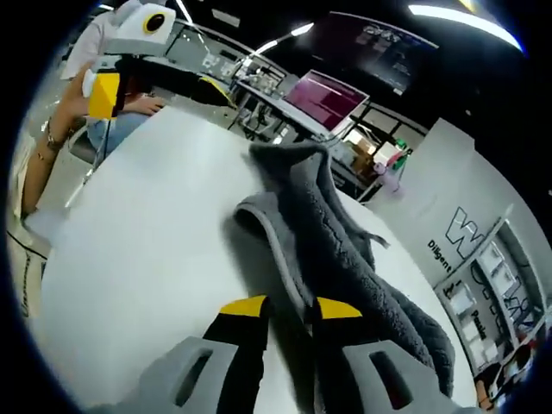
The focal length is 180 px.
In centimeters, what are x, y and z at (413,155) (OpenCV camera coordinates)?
(192.1, -91.9, 218.3)

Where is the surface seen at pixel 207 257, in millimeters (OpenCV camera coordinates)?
(-65, 34, 135)

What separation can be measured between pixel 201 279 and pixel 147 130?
0.25 metres

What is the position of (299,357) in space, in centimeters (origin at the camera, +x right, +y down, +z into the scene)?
(1.0, 11.1, 11.1)

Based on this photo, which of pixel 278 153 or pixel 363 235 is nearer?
pixel 363 235

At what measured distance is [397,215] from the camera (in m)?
2.34

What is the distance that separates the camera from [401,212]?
2.30m

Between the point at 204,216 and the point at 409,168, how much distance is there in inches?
114.36

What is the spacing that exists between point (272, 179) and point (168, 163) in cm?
19.6

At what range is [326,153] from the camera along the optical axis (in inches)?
9.98

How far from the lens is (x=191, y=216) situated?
15.5cm

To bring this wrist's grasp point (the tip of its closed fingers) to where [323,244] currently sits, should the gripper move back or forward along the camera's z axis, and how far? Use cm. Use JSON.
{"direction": "forward", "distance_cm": 3.9}

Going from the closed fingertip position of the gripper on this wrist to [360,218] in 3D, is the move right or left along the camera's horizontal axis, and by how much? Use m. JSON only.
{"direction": "right", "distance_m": 0.245}

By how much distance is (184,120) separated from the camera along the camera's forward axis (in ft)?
1.00

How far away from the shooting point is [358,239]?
22.2 centimetres

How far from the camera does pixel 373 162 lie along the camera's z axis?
8.346 ft

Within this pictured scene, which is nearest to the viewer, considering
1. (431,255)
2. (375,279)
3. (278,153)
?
(375,279)

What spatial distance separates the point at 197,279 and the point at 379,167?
2283mm

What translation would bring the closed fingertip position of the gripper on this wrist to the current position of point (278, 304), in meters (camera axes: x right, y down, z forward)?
(-0.019, 0.021, 0.015)

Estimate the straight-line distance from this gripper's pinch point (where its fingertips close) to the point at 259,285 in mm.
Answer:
41

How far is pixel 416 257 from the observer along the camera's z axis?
2.07 metres

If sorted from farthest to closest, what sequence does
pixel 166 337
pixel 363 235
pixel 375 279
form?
pixel 363 235 > pixel 375 279 > pixel 166 337

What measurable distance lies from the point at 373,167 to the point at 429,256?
5.166 feet

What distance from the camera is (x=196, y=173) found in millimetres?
206

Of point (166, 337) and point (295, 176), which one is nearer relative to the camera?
point (166, 337)

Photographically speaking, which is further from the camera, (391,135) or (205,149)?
(391,135)

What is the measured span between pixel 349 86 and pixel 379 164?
1.66 meters
